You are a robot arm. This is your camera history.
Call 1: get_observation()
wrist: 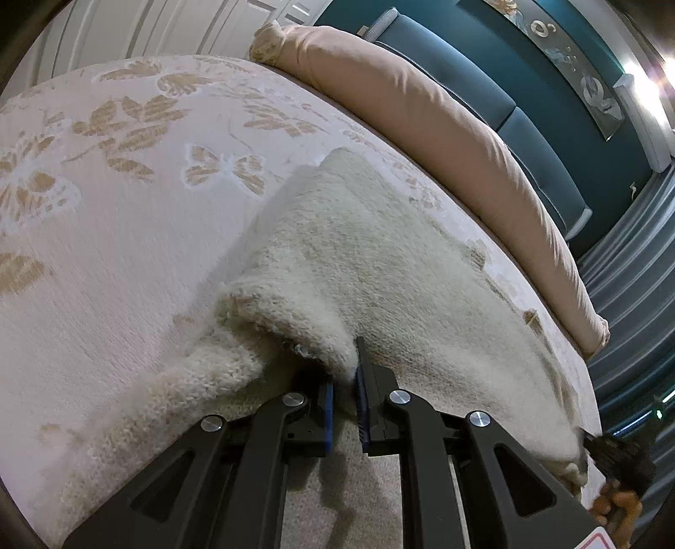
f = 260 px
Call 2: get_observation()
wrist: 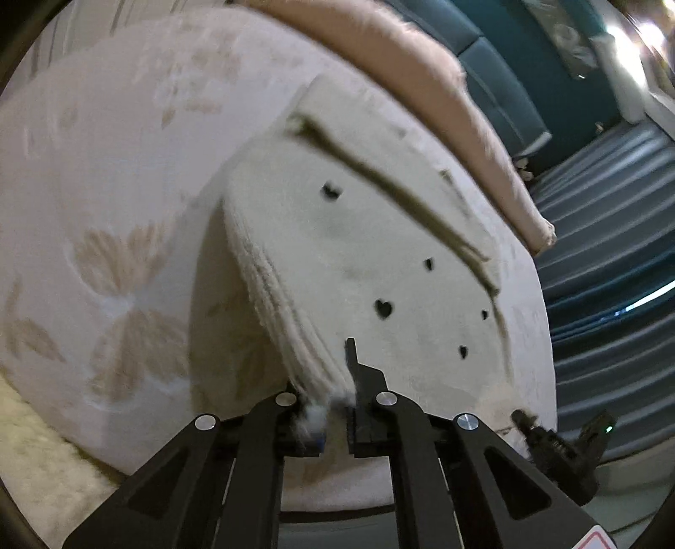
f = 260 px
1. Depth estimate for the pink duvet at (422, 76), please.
About 58.4 cm
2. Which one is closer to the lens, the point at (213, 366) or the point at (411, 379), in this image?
The point at (213, 366)
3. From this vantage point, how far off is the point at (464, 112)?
About 65.0 cm
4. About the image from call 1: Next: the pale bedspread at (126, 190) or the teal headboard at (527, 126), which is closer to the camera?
The pale bedspread
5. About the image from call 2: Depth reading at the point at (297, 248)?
About 21.0 cm
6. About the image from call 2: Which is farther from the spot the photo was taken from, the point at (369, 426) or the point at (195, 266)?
The point at (195, 266)
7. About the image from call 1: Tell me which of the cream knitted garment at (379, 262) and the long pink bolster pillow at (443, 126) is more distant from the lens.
The long pink bolster pillow
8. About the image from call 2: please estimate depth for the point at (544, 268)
About 146.1 cm
